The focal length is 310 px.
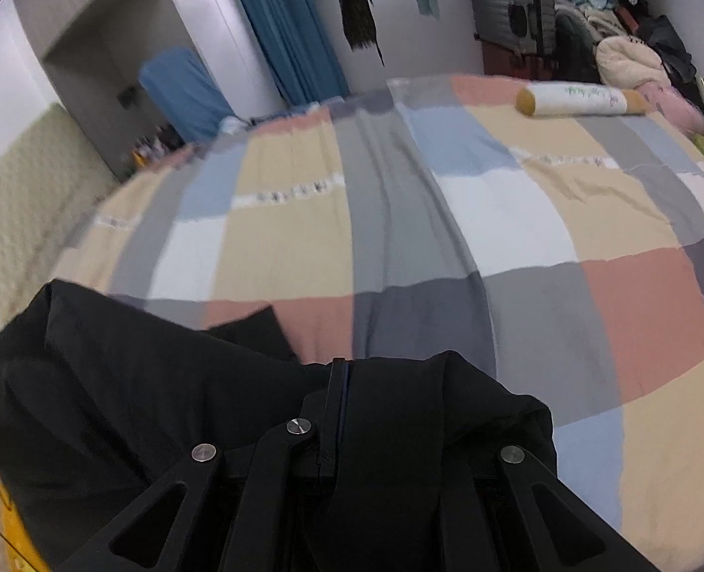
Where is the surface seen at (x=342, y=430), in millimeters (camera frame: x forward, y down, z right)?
(84, 43, -3)

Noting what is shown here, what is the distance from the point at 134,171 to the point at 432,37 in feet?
6.181

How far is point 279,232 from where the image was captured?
18.16 inches

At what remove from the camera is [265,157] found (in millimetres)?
593

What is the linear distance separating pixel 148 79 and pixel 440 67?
178.9 cm

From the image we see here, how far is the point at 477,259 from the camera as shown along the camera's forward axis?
327 millimetres

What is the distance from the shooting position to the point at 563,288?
281mm

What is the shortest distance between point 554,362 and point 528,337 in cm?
3.8

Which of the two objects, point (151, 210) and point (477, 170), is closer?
point (477, 170)

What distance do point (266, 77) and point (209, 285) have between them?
1657mm

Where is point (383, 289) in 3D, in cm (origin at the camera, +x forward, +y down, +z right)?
(34.8, 0.4, 3.6)

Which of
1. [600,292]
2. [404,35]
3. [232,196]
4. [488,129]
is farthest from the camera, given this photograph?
[404,35]

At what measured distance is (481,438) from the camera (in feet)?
0.270

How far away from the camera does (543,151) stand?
1.305 ft

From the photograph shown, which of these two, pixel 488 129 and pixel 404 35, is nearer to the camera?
pixel 488 129

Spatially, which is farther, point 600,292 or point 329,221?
point 329,221

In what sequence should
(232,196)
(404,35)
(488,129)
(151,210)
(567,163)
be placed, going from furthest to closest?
(404,35) → (151,210) → (232,196) → (488,129) → (567,163)

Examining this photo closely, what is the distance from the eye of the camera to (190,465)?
0.204ft

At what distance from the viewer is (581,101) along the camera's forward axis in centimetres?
41.3

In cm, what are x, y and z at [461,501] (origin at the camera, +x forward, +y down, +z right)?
(5.5, 5.0, 2.6)

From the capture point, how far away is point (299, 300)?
0.380 m

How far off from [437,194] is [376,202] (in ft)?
0.293

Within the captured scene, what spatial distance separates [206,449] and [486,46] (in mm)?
2185
